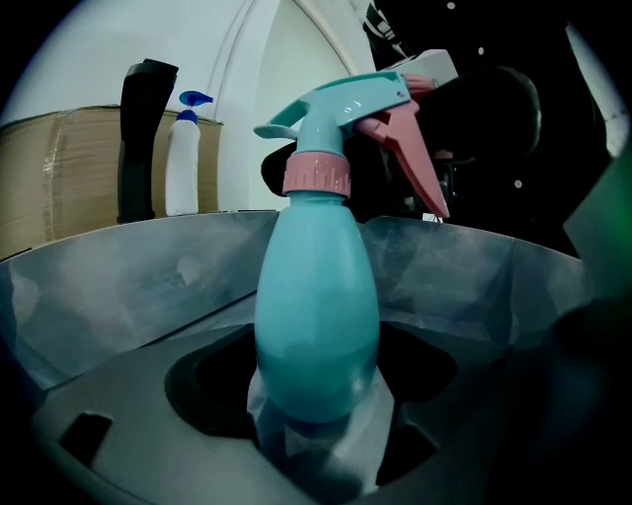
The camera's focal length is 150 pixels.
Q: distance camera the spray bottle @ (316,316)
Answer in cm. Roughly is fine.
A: 5 cm.
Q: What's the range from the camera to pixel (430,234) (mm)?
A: 155 mm.
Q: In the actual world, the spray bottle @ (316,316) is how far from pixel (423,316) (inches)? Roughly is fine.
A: 8 in.
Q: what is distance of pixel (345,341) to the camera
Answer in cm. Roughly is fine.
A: 5 cm.
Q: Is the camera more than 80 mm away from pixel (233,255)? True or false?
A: True.
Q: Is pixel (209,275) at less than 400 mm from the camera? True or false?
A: True.
